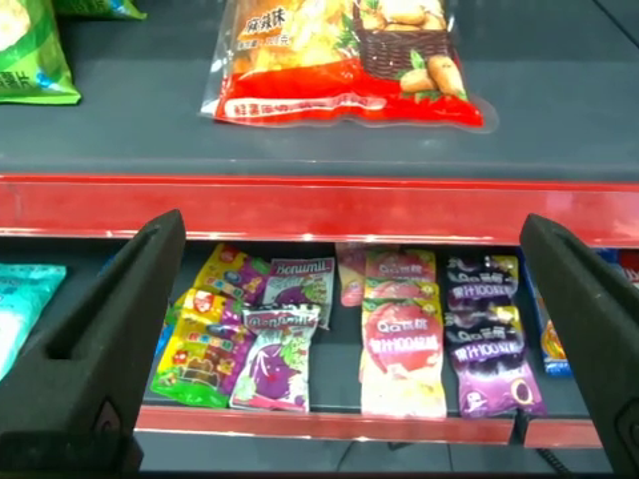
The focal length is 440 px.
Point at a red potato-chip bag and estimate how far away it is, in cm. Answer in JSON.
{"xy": [328, 60], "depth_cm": 27.6}
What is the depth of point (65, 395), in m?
0.07
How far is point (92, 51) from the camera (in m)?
0.37
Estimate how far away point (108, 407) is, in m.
0.08
